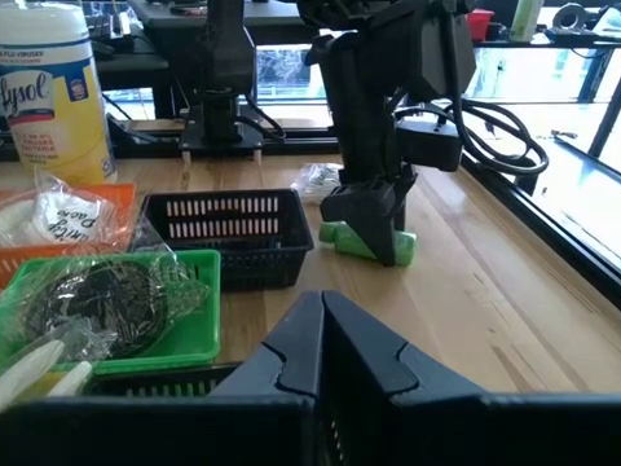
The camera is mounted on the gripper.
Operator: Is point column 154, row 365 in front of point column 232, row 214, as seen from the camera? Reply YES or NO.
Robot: YES
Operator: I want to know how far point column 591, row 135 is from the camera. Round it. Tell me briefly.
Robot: 333 centimetres.
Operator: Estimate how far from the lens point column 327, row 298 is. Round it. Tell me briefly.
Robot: Around 10 centimetres.
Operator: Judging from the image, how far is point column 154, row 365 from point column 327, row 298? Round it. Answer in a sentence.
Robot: The distance is about 18 centimetres.
